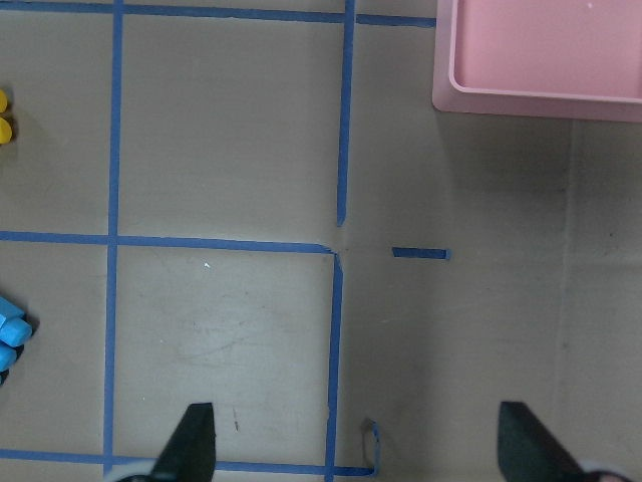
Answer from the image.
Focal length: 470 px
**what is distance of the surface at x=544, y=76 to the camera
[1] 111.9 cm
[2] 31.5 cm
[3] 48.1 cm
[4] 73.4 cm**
[3]

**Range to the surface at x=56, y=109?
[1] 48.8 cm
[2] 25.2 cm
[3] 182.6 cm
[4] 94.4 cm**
[1]

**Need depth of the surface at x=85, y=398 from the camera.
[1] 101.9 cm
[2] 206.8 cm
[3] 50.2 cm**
[3]

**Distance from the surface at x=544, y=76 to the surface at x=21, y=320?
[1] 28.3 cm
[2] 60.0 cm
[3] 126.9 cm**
[2]

